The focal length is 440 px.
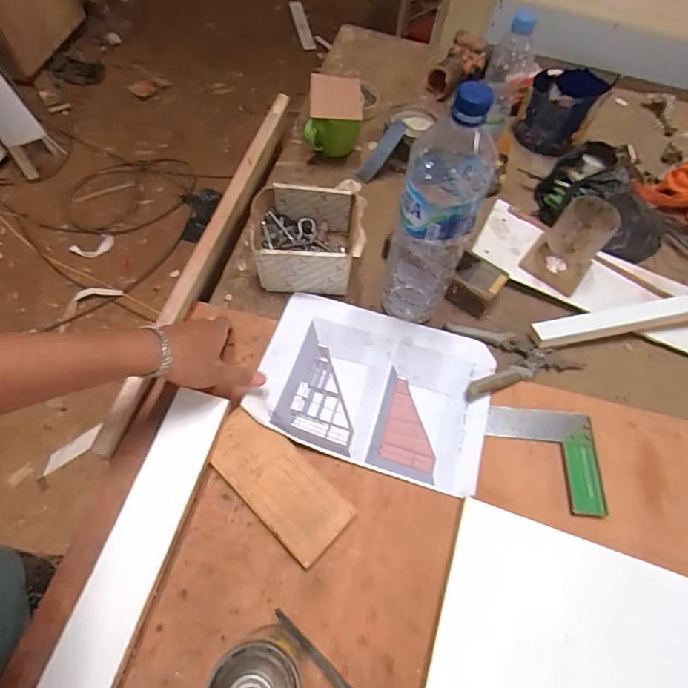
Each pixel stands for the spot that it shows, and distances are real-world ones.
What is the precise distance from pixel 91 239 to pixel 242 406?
4.540 ft

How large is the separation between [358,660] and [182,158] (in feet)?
6.34

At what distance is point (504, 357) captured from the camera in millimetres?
606

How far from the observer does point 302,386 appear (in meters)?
0.56

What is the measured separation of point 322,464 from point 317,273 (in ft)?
0.83

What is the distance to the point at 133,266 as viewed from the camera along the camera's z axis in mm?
1601

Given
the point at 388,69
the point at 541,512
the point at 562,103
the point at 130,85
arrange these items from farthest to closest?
the point at 130,85 → the point at 388,69 → the point at 562,103 → the point at 541,512

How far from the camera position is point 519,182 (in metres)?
0.78

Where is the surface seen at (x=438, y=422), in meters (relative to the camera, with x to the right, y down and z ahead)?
(0.119, 0.098, 0.555)

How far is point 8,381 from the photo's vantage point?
35.7 centimetres

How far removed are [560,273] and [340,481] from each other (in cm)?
45.4

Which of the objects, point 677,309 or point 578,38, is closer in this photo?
point 677,309

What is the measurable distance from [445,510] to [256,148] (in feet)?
1.94

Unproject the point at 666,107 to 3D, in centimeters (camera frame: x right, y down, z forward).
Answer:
(67.9, -49.8, 92.9)

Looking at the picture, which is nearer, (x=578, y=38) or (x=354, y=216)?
(x=354, y=216)

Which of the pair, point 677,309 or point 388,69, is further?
point 388,69

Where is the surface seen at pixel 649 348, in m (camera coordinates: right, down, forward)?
(0.435, 0.006, 0.628)

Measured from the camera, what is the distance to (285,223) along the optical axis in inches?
26.25

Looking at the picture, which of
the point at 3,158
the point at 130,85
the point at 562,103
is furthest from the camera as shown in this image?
the point at 130,85

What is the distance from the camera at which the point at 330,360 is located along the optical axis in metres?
0.59

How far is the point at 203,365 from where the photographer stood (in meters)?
0.45

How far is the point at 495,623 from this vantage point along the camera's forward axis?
0.45 meters

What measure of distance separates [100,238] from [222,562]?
4.841ft
